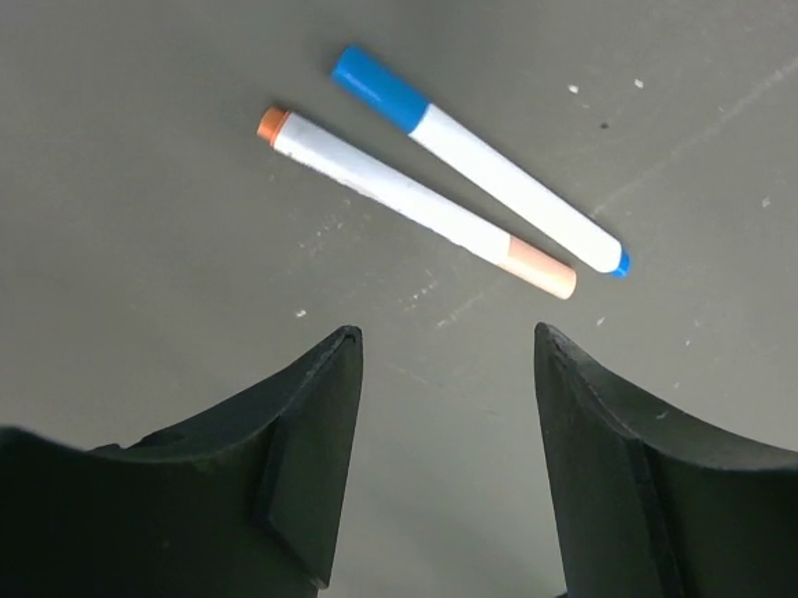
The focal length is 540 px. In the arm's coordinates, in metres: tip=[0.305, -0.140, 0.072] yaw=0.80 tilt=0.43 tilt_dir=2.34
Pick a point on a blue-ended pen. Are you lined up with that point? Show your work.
Blue-ended pen: pixel (359, 73)
Where the gripper would land: (445, 251)
Gap right in the image: about -0.025 m
Gap up in the image: about 0.064 m
Image right, in the arm's axes = (cos(yaw), sin(yaw)) = (cos(0.80), sin(0.80)) = (0.697, 0.717)
Image up, in the arm's axes = (-sin(yaw), cos(yaw)) = (-0.717, 0.697)
Move = gap right * image right + gap up * image up = -0.025 * (0.697, 0.717) + 0.064 * (-0.717, 0.697) = (-0.063, 0.027) m
Goal = tip + move = (0.305, -0.140) + (-0.063, 0.027) = (0.242, -0.113) m
Distance to move = sqrt((-0.063)^2 + 0.027^2) = 0.069 m
Lined up (within 0.02 m)? 0.069 >= 0.02, so no
